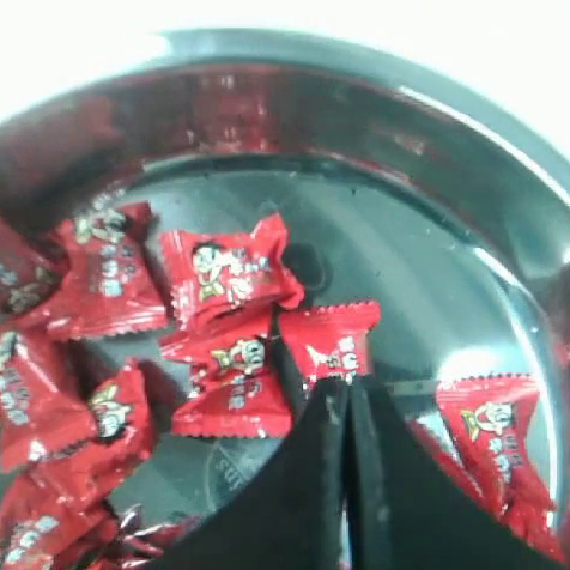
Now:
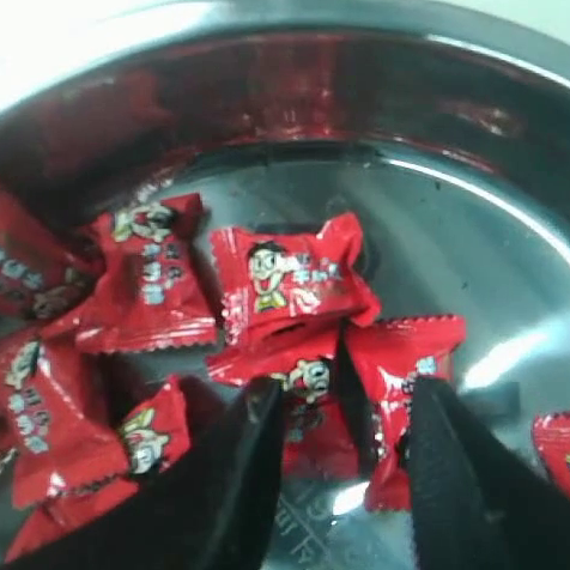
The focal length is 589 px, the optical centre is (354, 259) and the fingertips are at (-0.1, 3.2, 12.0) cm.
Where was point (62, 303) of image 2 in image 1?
[34, 298]
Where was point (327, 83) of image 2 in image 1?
[261, 105]
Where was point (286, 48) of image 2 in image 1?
[223, 78]
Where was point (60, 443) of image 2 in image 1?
[39, 415]
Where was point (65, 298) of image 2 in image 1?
[36, 294]
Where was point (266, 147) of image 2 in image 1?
[208, 159]
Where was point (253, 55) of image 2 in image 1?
[194, 83]
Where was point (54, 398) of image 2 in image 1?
[31, 376]
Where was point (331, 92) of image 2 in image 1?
[265, 113]
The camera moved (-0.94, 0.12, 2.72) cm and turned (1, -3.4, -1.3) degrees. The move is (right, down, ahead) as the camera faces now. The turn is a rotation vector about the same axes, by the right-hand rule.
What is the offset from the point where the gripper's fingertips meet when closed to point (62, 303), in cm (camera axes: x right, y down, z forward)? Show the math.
Match in image 1: (34, 298)
Lens distortion: small
Without the rotation = (34, 298) rotated by (-1, 3.4, 1.3) degrees = (77, 300)
Disparity in x = 77 − 62 = 15 px
Pixels from centre = 77 − 354 = -277 px
Depth = (focal length × move right − pixels from centre × move ahead) ÷ disparity = (589 × (-0.94) − (-277) × 2.72) ÷ 15 = (-553.66 − (-753.44)) ÷ 15 = 199.78 ÷ 15 = 13.3 cm
Right of the camera = (x − centre x) × depth ÷ focal length = (62 − 354) × 13.3 ÷ 589 = -6.6 cm
Down from the camera = (y − centre y) × depth ÷ focal length = (303 − 259) × 13.3 ÷ 589 = 1.0 cm
Offset = (right, down, depth) − fingertips = (-6.6, 1.0, 13.3) − (-0.1, 3.2, 12.0) = (-6.5, -2.2, 1.3) cm
Between the fingers? no
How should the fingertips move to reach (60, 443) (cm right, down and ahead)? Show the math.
Match in image 1: (39, 415)
Lens distortion: small
Without the rotation = (39, 415) rotated by (-1, 3.4, 1.3) degrees = (78, 415)
Disparity in y = 415 − 443 = -28 px
Pixels from centre = 415 − 259 = 156 px
Depth = (focal length × move down − pixels from centre × move ahead) ÷ disparity = (589 × 0.12 − 156 × 2.72) ÷ (-28) = (70.68 − 424.32) ÷ (-28) = -353.64 ÷ (-28) = 12.6 cm
Right of the camera = (x − centre x) × depth ÷ focal length = (60 − 354) × 12.6 ÷ 589 = -6.3 cm
Down from the camera = (y − centre y) × depth ÷ focal length = (443 − 259) × 12.6 ÷ 589 = 3.9 cm
Offset = (right, down, depth) − fingertips = (-6.3, 3.9, 12.6) − (-0.1, 3.2, 12.0) = (-6.2, 0.7, 0.6) cm
Between the fingers? no
